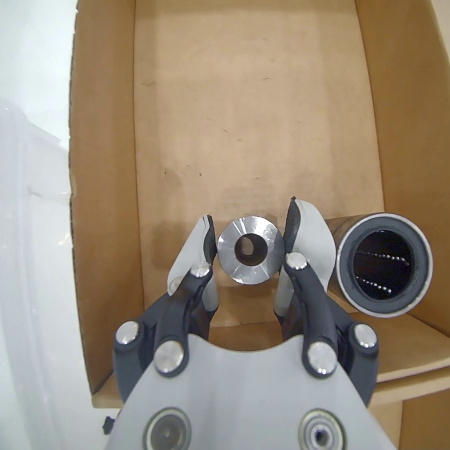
Operator: Any idea how wide the small metal bush is?
[A] 0.8 inches [B] 1.4 inches
Robot: B
Operator: What's the depth to the large hollow bearing sleeve?
[A] 1.9 inches [B] 4.5 inches [C] 3.0 inches [D] 6.9 inches
Robot: B
Operator: How far back from the lens is the small metal bush?
[A] 4.3 inches [B] 2.4 inches
Robot: A
